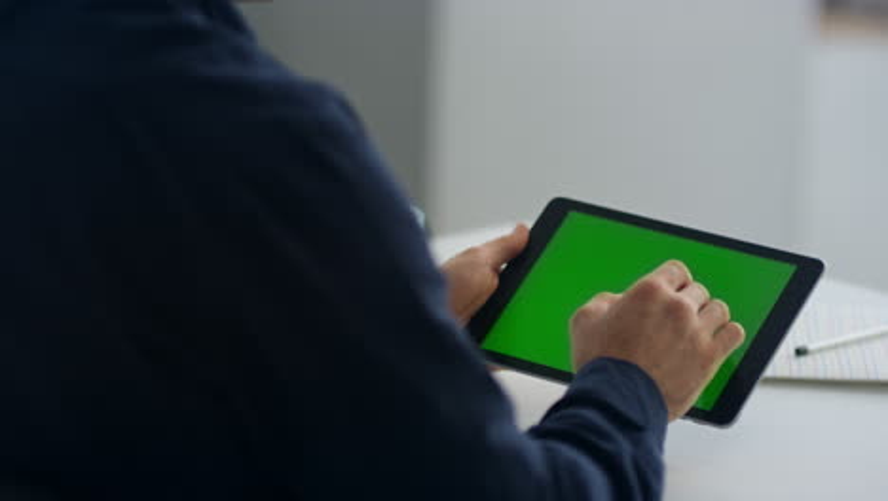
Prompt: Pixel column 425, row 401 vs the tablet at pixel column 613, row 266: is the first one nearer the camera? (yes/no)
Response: yes

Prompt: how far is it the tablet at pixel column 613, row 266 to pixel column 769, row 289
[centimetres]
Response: It's about 14.6 centimetres.

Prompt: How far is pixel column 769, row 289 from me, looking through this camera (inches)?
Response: Pixel column 769, row 289 sits about 73.3 inches away.

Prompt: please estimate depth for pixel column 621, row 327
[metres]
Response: Looks like 1.726 metres.

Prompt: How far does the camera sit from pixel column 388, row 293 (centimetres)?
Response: 149.0 centimetres, roughly.

